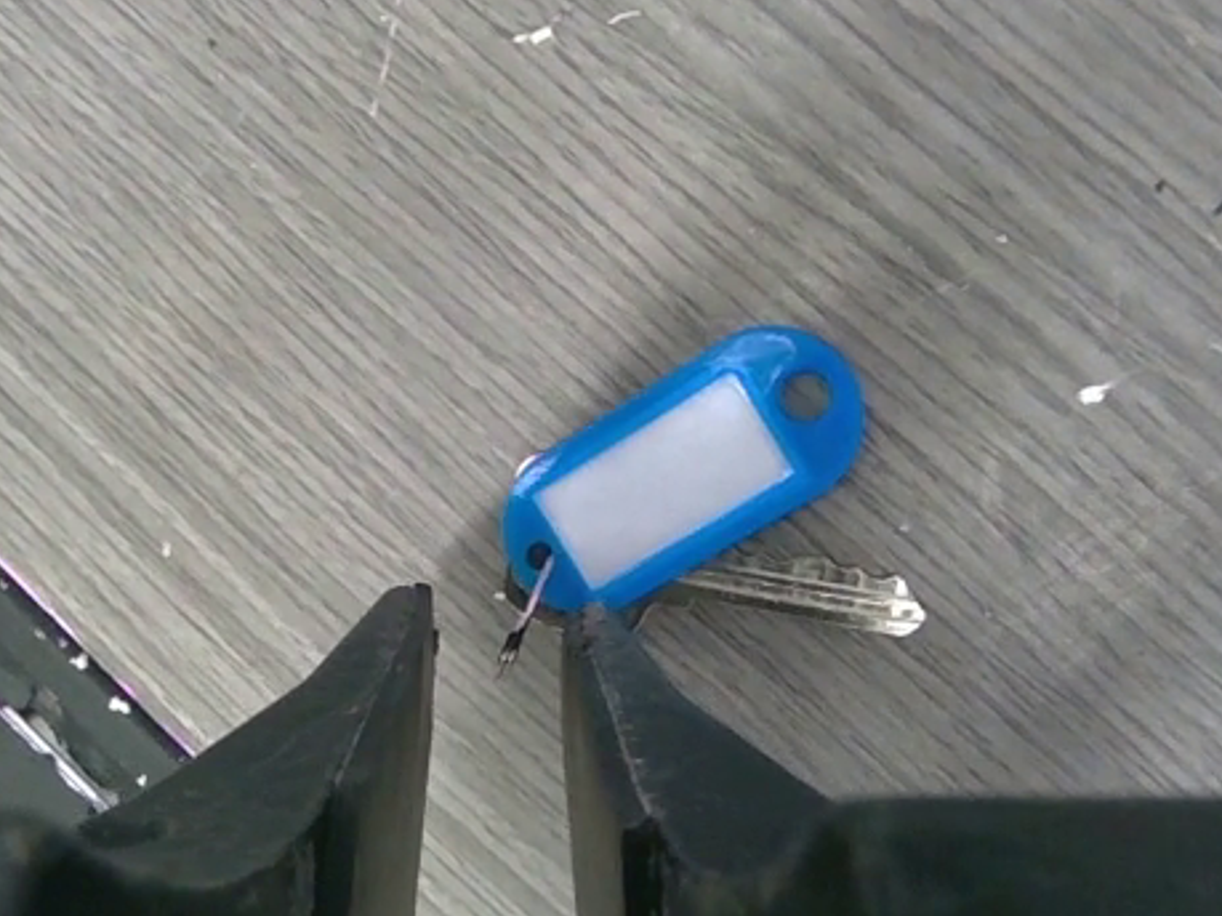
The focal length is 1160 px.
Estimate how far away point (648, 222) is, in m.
0.141
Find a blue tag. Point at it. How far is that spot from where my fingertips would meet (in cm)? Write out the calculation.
Where the fingertips would meet: pixel (492, 628), depth ≈ 14.9 cm
Blue tag: pixel (730, 446), depth ≈ 14.1 cm
Forward = object depth - fingertip depth = 14.1 - 14.9 = -0.8 cm
Right of the fingertips ≈ 2.9 cm
Down from the fingertips ≈ -2.3 cm
Distance = √(forward² + right² + down²) = √((-0.8)² + 2.9² + (-2.3)²) = 3.8 cm
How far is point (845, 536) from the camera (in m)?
0.142
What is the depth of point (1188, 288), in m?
0.125
